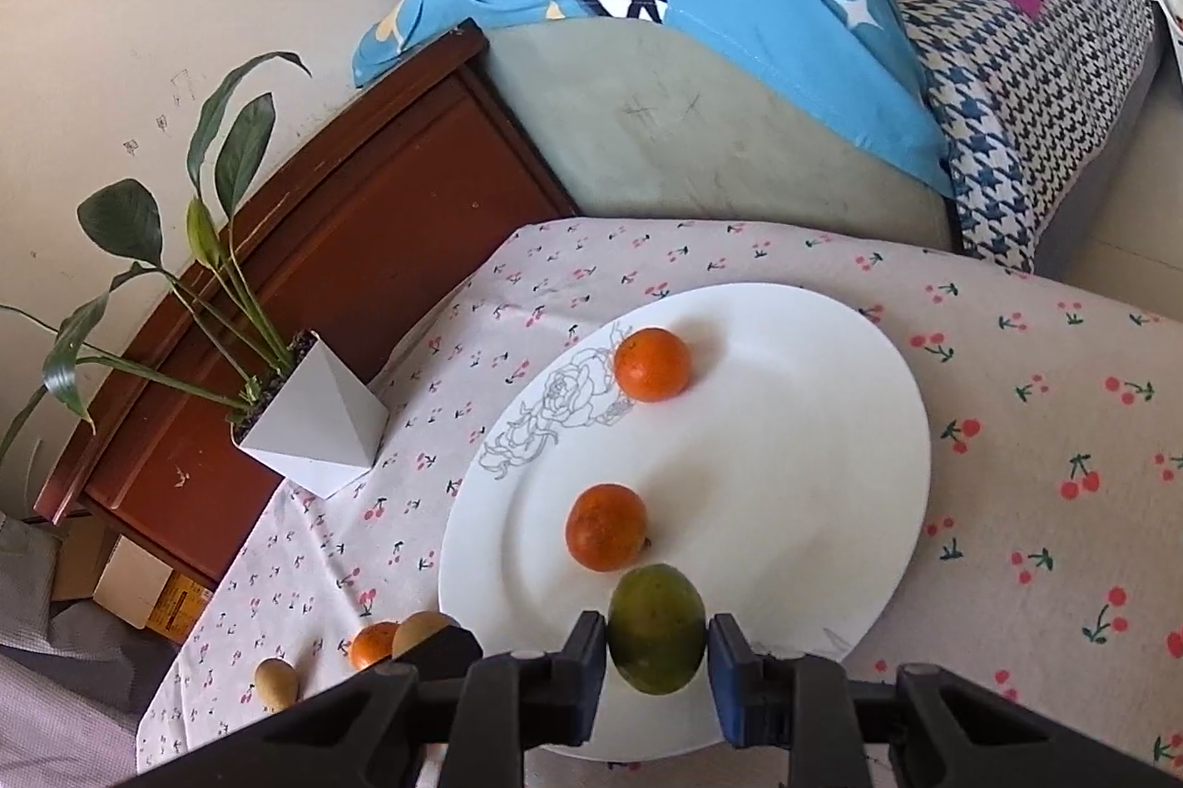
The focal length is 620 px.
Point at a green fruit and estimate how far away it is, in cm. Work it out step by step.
Location: (654, 622)
Edges: (655, 564), (655, 694)
Apparent size = 694 - 564 = 130 px
Real size ≈ 3.1 cm
Distance from the camera = focal length * real size / apparent size = 620 * 3.1 / 130 = 14.8 cm
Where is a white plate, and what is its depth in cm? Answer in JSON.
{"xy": [779, 480], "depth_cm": 21.5}
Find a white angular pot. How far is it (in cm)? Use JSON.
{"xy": [321, 427], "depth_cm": 35.4}
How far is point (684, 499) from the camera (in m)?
0.23
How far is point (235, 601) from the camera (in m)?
0.39
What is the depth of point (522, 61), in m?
0.37
